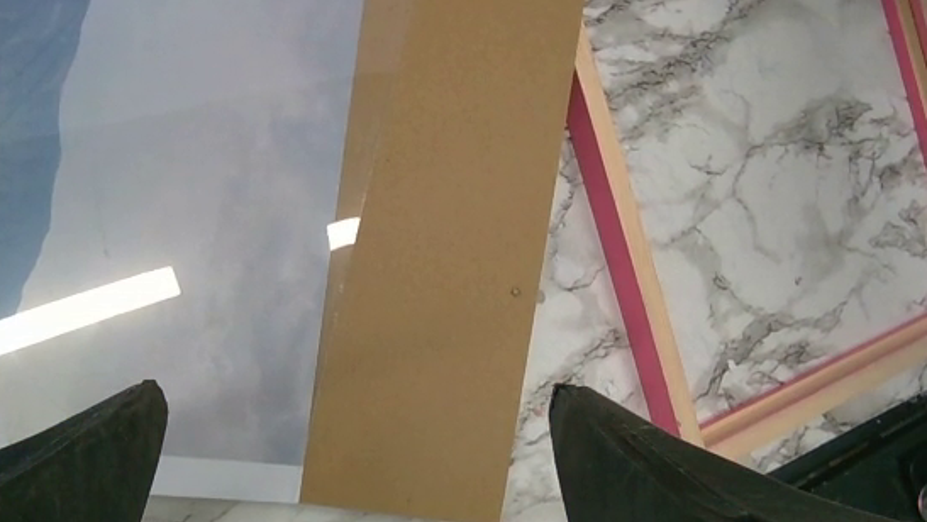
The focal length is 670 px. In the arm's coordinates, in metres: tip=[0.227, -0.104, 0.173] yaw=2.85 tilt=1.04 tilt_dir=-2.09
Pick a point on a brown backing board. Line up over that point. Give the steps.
Brown backing board: at (424, 349)
Where the gripper would land: (247, 402)
Error right in the picture ≈ 0.086 m
Error up in the picture ≈ 0.025 m
Picture right, in the arm's axes = (cos(yaw), sin(yaw)) = (cos(2.85), sin(2.85)) = (-0.958, 0.287)
Picture up, in the arm's axes = (-sin(yaw), cos(yaw)) = (-0.287, -0.958)
Move = error right × picture right + error up × picture up = 0.086 × (-0.958, 0.287) + 0.025 × (-0.287, -0.958) = (-0.090, 0.001) m
New position = tip + move = (0.227, -0.104) + (-0.090, 0.001) = (0.137, -0.103) m
Length of the move = √((-0.090)² + 0.001²) = 0.090 m
Lined up to begin with (within 0.02 m)? 0.090 ≥ 0.02, so no
